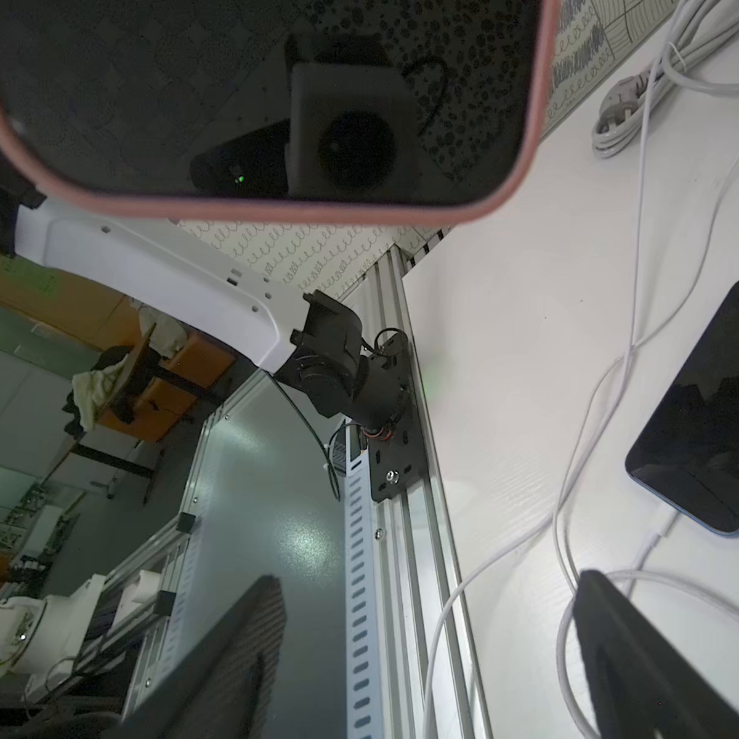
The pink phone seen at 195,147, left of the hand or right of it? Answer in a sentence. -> In this image, the pink phone seen at 195,147 sits on the gripper's left.
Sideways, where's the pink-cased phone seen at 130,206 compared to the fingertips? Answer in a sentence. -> The left-right offset of the pink-cased phone seen at 130,206 with respect to the end effector is 4.1 cm left.
